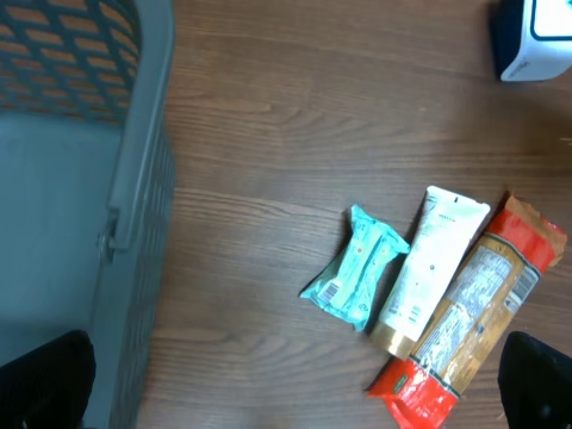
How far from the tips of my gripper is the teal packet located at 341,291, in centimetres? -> 35.6
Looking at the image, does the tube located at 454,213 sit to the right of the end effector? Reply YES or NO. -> YES.
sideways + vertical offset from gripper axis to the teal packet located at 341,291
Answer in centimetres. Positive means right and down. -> (5.7, 20.0)
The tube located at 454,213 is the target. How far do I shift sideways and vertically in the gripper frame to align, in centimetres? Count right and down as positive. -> (19.5, 13.0)
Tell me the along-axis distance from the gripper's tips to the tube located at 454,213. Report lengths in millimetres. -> 347
